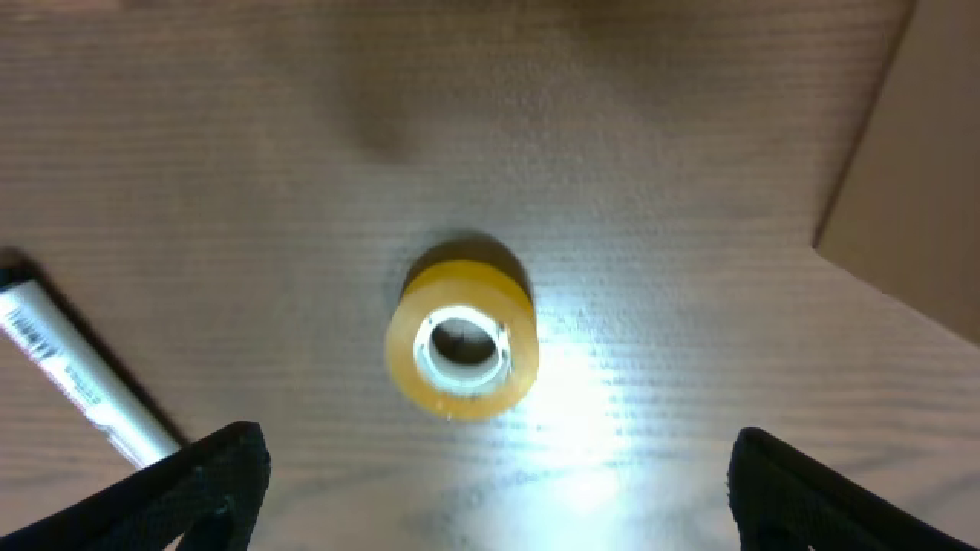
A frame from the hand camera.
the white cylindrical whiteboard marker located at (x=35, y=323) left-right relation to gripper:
left
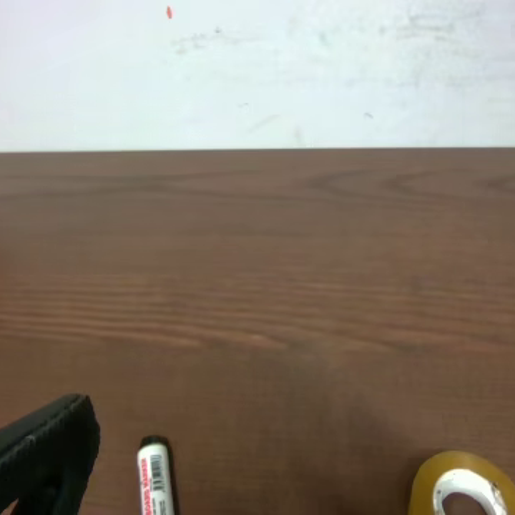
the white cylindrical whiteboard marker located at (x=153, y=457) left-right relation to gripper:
left
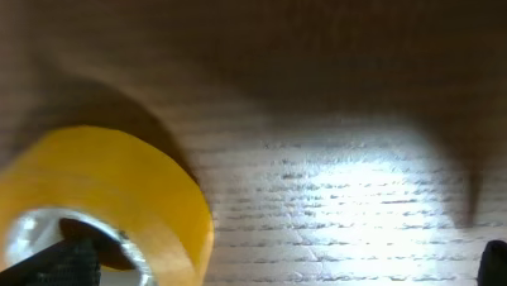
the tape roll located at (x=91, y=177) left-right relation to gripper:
left
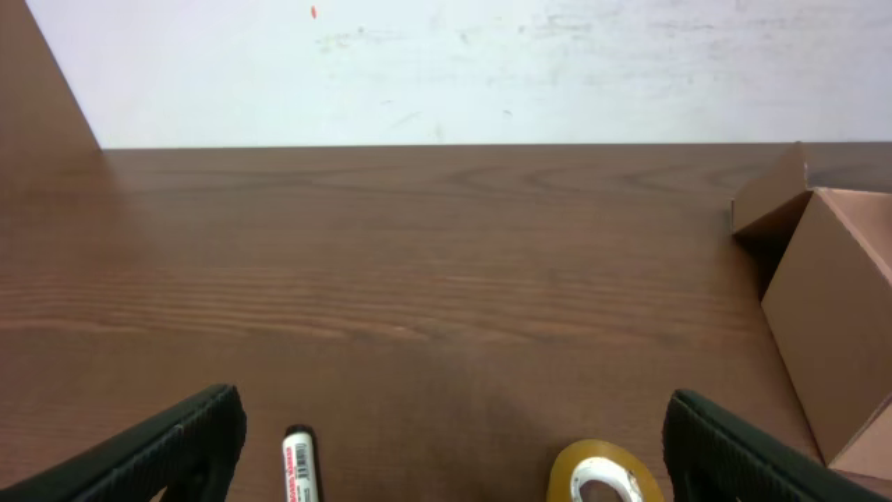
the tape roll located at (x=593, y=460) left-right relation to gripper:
right
